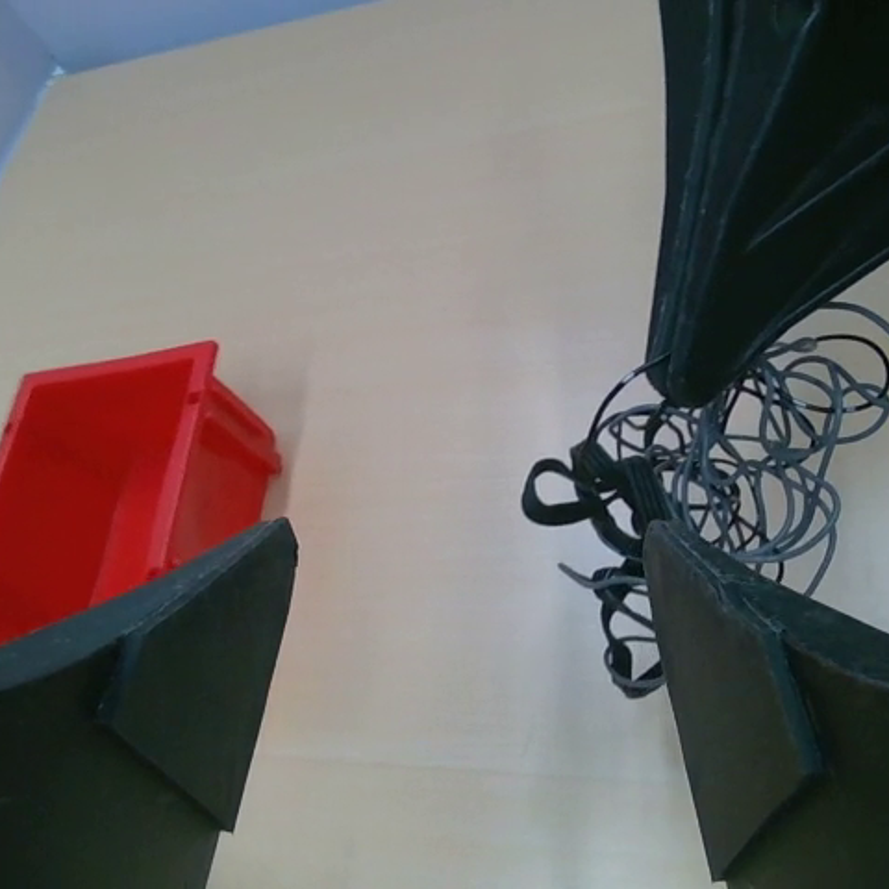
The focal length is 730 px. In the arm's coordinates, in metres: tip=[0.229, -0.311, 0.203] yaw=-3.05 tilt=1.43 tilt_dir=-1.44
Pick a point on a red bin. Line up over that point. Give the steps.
Red bin: pixel (130, 462)
Going straight down, the gripper lands at: (615, 711)
Gap right in the picture: about -0.271 m
Gap up in the picture: about 0.154 m
Picture right, in the arm's axes = (cos(yaw), sin(yaw)) = (cos(-3.05), sin(-3.05)) = (-0.996, -0.091)
Picture up, in the arm's axes = (-sin(yaw), cos(yaw)) = (0.091, -0.996)
Move = gap right * picture right + gap up * picture up = -0.271 * (-0.996, -0.091) + 0.154 * (0.091, -0.996) = (0.284, -0.129) m
New position = tip + move = (0.229, -0.311) + (0.284, -0.129) = (0.513, -0.440) m
Length of the move = sqrt(0.284^2 + (-0.129)^2) = 0.312 m
Lined up to begin with (within 0.02 m)? 0.312 >= 0.02, so no
